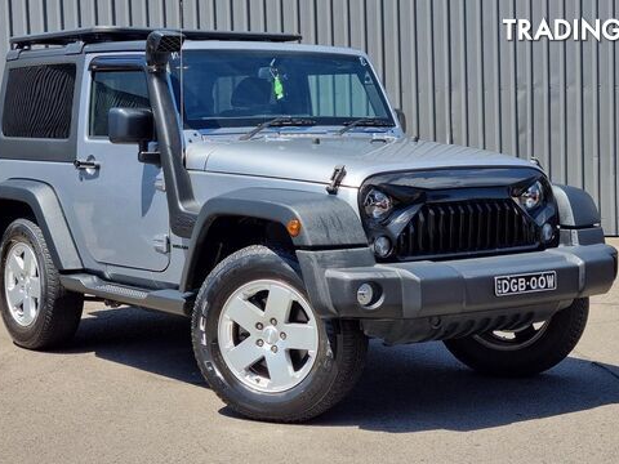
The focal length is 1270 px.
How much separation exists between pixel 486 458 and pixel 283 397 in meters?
1.10

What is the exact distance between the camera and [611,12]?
1499 cm

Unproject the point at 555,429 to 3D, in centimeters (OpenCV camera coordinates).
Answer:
(118, 95, 608)

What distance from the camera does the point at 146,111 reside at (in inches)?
282

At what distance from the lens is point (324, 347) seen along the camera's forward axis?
5994mm

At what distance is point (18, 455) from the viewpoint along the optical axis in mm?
5666

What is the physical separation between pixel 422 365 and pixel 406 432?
5.83ft

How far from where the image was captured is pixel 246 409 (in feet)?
20.5

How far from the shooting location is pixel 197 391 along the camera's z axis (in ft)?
23.1

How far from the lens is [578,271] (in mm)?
6371

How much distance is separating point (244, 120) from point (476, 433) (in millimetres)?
2340

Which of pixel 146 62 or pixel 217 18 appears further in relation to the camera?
pixel 217 18

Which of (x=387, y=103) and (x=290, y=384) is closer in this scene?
(x=290, y=384)

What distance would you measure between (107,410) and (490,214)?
2.21 m

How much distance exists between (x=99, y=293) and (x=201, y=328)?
1300 mm

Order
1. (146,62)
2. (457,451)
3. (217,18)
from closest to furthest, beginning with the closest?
(457,451) < (146,62) < (217,18)

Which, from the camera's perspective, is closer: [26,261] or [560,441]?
[560,441]

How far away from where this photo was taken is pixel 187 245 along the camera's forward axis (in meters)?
6.94

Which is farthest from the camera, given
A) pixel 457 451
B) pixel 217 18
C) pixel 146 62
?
pixel 217 18

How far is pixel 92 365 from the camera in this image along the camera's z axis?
7860 mm

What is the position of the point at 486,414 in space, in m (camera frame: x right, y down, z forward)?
(0.90, 0.93, 6.45)

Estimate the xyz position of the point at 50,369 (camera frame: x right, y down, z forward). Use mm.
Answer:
(-1579, 839, 7713)

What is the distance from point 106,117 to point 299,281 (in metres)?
2.32
